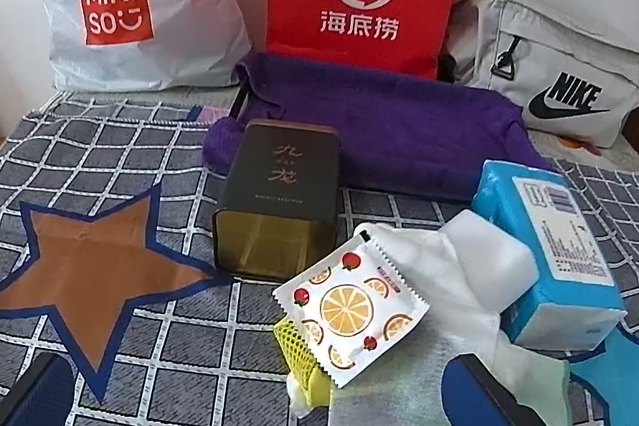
**Would pulling the grey Nike pouch toward the fruit-print packet at [351, 304] mean dragging it to the left in the image?**
yes

**Placing cropped thumbnails of the fruit-print packet at [351, 304] and the grey Nike pouch side by side in their original left-to-right order, which would be at the left end, the grey Nike pouch or the fruit-print packet at [351, 304]?**
the fruit-print packet

**Which half of the photo could be discarded by mistake without losing the brown star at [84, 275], right or left?**
right

